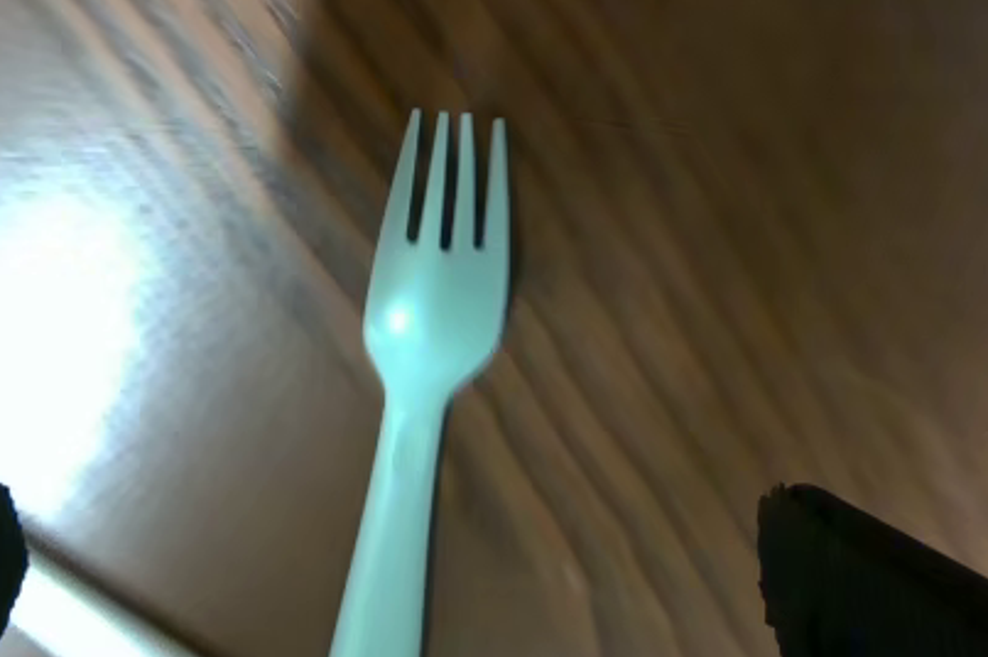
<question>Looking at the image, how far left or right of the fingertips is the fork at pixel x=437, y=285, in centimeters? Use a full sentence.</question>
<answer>Compared with the fingertips, the fork at pixel x=437, y=285 sits off to the side by 1.1 cm to the right.</answer>
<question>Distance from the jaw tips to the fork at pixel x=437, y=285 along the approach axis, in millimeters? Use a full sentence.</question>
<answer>For the fingertips to be even with the fork at pixel x=437, y=285, the arm must advance 60 mm.</answer>
